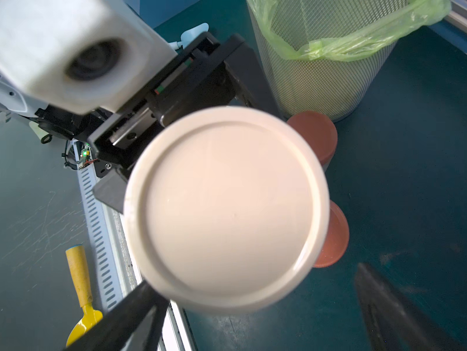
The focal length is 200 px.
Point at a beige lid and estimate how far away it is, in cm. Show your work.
Position in the image: (226, 200)
Edges: (124, 204), (328, 215)
Apparent size = √((328 − 124)² + (215 − 204)²) = 204 px
Physical size ≈ 7.3 cm
Distance from the camera = focal length × physical size ÷ apparent size = 200 × 7.3 ÷ 204 = 7.2 cm
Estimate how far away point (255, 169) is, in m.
0.07
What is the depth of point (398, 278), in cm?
30.9
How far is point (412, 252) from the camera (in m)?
0.32
